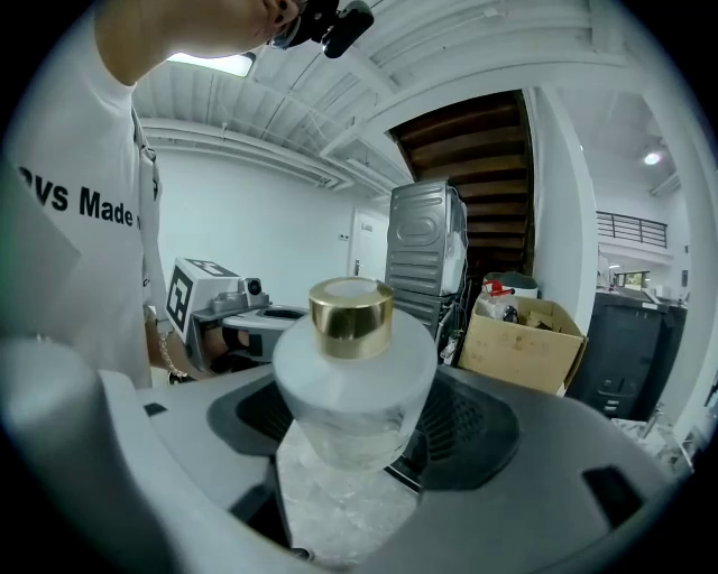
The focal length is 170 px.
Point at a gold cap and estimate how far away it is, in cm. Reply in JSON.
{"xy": [350, 315], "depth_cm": 4.9}
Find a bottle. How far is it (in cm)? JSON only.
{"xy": [353, 376], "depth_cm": 5.2}
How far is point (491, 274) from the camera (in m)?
1.387
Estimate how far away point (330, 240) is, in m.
2.636
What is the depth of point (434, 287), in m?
1.110
